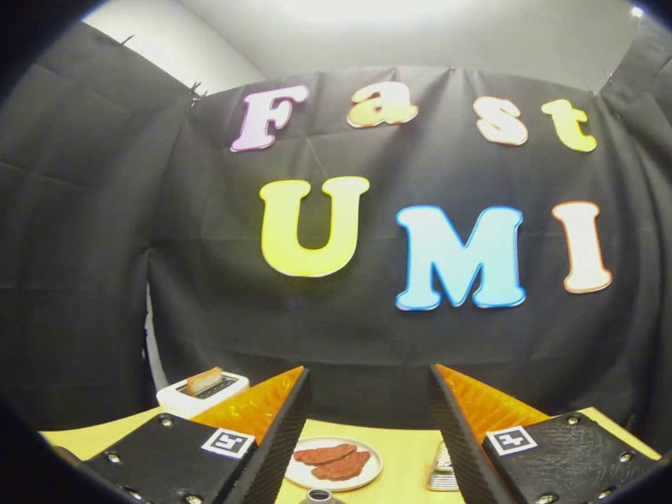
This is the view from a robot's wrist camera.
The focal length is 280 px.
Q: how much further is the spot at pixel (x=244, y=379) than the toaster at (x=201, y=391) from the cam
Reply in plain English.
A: By about 103 mm.
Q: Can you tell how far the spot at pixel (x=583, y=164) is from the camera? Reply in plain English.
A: About 582 mm.
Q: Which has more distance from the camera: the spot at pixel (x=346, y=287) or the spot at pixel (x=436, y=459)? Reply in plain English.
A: The spot at pixel (x=346, y=287) is the farther one.
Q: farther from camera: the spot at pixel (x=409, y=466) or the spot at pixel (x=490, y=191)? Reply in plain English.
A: It's the spot at pixel (x=490, y=191).
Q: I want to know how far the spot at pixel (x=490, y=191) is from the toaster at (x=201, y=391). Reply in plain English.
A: About 877 mm, straight-line.
